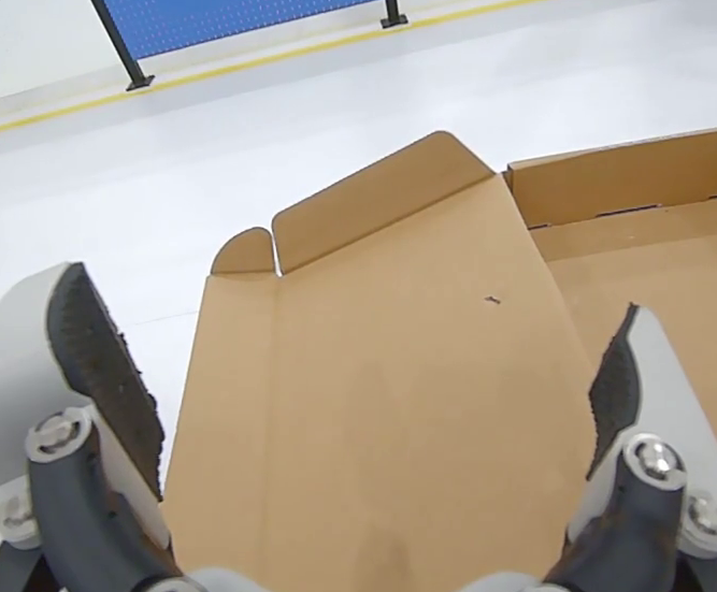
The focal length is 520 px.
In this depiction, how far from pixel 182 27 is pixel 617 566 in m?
3.240

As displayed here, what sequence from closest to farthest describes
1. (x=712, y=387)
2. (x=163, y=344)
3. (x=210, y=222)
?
(x=712, y=387) → (x=163, y=344) → (x=210, y=222)

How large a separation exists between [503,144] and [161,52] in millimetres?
2163

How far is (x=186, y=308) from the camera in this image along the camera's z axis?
1.542m

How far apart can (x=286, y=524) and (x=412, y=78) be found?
2.202 meters

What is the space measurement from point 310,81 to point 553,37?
1.105m

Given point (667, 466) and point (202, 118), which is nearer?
point (667, 466)

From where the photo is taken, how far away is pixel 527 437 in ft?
0.842

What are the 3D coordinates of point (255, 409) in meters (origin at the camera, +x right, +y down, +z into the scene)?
(-0.070, 0.078, 0.353)

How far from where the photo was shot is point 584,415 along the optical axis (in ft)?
0.823

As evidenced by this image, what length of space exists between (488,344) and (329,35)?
9.331ft

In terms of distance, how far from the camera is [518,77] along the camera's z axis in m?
2.010

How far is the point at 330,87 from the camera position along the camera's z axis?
2320 mm

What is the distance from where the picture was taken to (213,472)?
326mm

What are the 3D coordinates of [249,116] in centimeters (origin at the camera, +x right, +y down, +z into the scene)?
(-48.9, -80.8, 229.0)

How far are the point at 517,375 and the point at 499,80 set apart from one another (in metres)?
2.014

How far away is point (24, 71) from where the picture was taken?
2901mm

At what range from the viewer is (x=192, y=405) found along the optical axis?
14.41 inches

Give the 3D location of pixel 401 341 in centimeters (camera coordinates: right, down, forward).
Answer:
(2.8, 3.0, 34.1)

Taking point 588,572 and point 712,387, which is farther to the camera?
point 712,387

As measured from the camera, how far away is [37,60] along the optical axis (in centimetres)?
286.7

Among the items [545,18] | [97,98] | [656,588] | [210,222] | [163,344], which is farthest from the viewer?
[97,98]
